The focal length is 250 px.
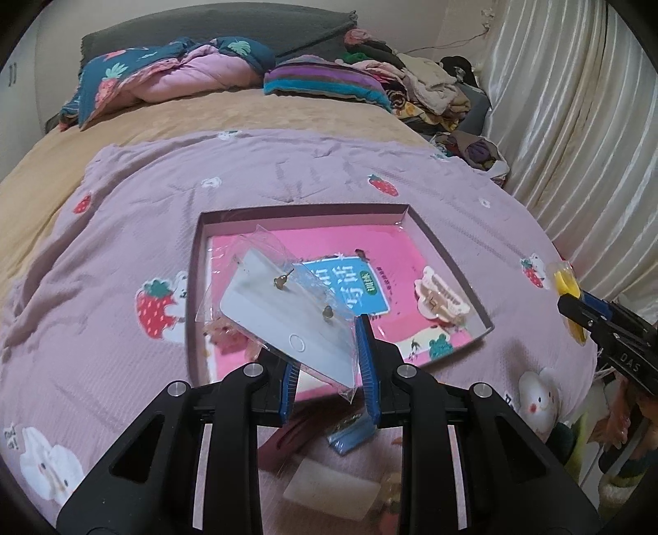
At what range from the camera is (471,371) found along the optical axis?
0.236m

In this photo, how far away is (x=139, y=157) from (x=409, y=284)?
54.5 centimetres

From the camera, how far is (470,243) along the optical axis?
0.391 meters

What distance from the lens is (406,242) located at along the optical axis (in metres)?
0.366

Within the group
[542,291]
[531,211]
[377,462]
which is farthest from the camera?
[531,211]

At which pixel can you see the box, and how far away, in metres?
(452,264), 0.303 metres

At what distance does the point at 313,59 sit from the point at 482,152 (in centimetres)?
115.0

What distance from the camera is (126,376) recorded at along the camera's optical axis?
0.163 metres

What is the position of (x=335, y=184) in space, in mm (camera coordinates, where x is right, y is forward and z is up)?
(11, 428, 136)

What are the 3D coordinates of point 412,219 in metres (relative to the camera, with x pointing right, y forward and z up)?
(0.128, 0.368, 0.066)

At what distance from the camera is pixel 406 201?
17.20 inches

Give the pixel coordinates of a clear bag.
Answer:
(288, 305)

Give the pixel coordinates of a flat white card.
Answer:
(333, 492)

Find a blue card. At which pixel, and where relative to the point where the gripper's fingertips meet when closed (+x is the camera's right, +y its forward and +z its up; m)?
(354, 288), offset (0.029, 0.154, 0.005)

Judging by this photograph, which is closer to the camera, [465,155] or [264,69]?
[264,69]

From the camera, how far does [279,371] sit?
7.5cm

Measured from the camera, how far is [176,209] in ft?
1.024

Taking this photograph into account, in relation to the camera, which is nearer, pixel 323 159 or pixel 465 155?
pixel 323 159

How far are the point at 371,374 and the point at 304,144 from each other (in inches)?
21.52

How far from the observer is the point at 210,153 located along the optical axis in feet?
1.414

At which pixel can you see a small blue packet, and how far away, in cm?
[352,432], 16.0 cm

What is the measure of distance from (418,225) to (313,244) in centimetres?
16.0
